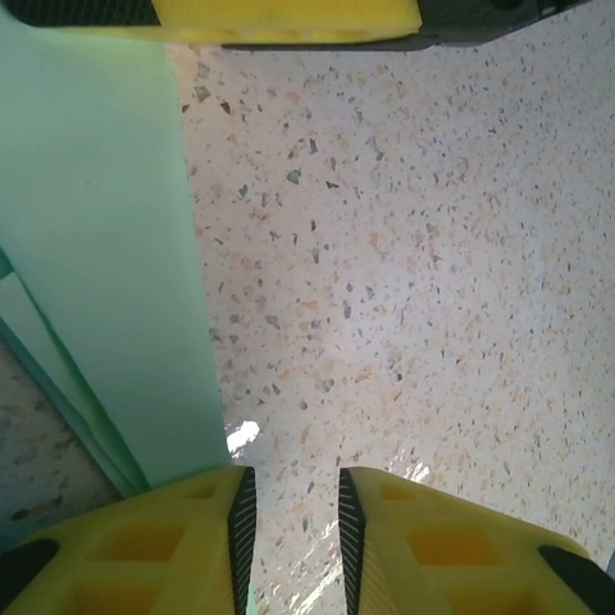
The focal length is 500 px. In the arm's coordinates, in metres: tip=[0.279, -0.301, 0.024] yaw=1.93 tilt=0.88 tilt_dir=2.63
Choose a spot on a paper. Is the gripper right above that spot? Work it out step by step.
Paper: pixel (53, 128)
Where the gripper would land: (252, 474)
Offset right in the picture: about -0.041 m
Offset up in the picture: about 0.061 m
Picture right, in the arm's axes = (cos(yaw), sin(yaw)) = (cos(1.93), sin(1.93)) = (-0.352, 0.936)
Picture up, in the arm's axes = (-sin(yaw), cos(yaw)) = (-0.936, -0.352)
Move = offset right * picture right + offset up * picture up = -0.041 * (-0.352, 0.936) + 0.061 * (-0.936, -0.352) = (-0.043, -0.060) m
Target = tip + move = (0.279, -0.301) + (-0.043, -0.060) = (0.236, -0.361) m
Distance to move = sqrt((-0.043)^2 + (-0.060)^2) = 0.074 m
Lined up (within 0.02 m)? 0.074 >= 0.02, so no
